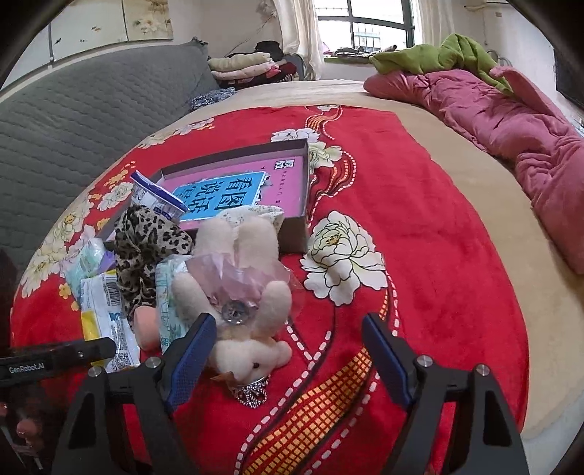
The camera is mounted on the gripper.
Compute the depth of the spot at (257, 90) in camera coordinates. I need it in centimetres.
I'd say 114.9 cm.
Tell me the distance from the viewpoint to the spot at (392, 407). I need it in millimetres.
About 105 mm from the camera.
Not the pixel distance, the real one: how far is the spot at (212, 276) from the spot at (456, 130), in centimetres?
My estimate is 76.9 cm.
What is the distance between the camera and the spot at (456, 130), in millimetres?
The camera is 466 mm from the spot at (456, 130).
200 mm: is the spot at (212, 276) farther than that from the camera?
no
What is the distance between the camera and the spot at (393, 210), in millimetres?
Approximately 235 mm.
